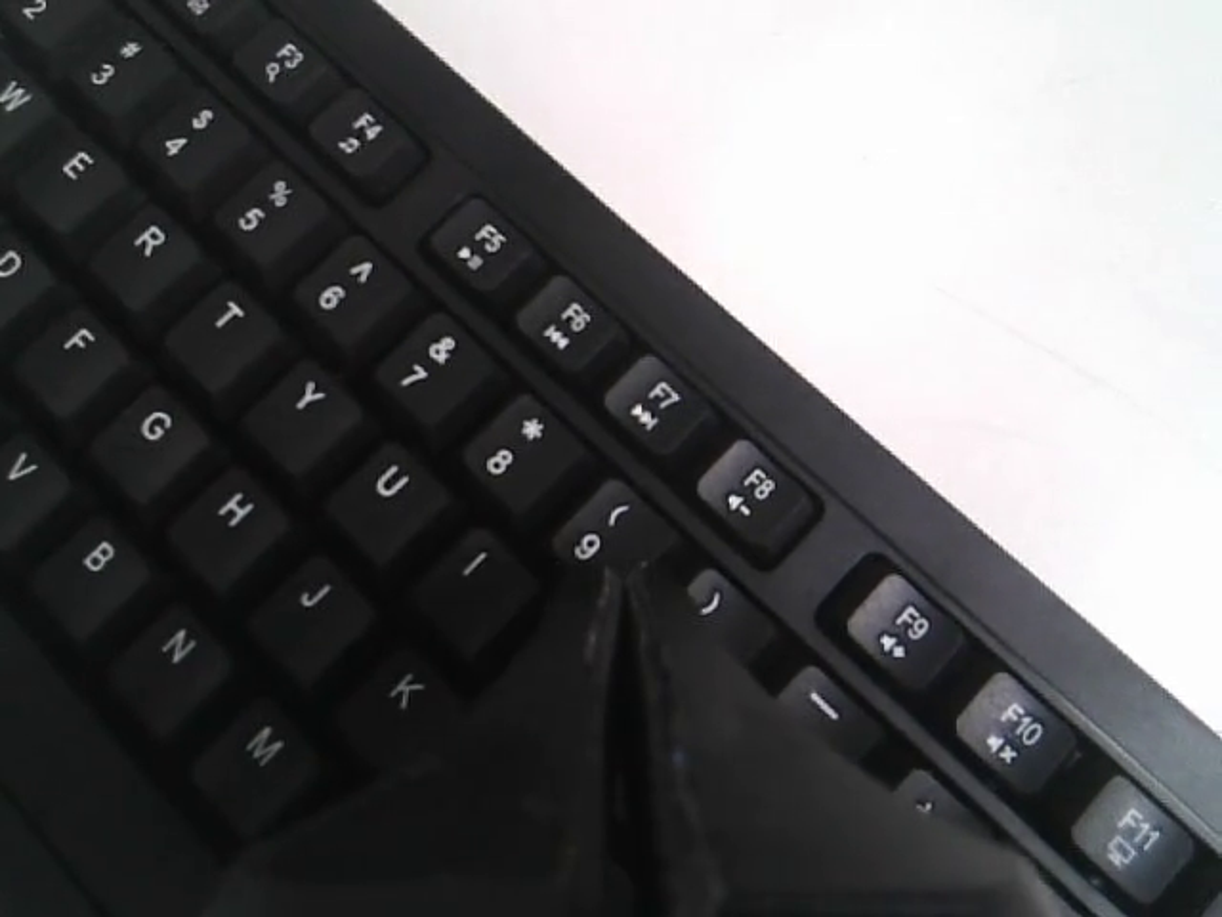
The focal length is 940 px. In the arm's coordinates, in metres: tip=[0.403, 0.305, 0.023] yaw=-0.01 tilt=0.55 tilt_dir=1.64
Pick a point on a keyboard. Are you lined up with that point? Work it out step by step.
Keyboard: at (346, 377)
Going straight down, the gripper lands at: (622, 677)
Offset right in the picture ≈ -0.043 m
Offset up in the picture ≈ 0.045 m
Picture right, in the arm's axes = (cos(yaw), sin(yaw)) = (cos(-0.01), sin(-0.01)) = (1.000, -0.010)
Picture up, in the arm's axes = (-sin(yaw), cos(yaw)) = (0.010, 1.000)
Move = offset right × picture right + offset up × picture up = -0.043 × (1.000, -0.010) + 0.045 × (0.010, 1.000) = (-0.043, 0.045) m
Goal = tip + move = (0.403, 0.305) + (-0.043, 0.045) = (0.360, 0.350) m
Length of the move = √((-0.043)² + 0.045²) = 0.062 m
Lined up (within 0.02 m)? 0.062 ≥ 0.02, so no
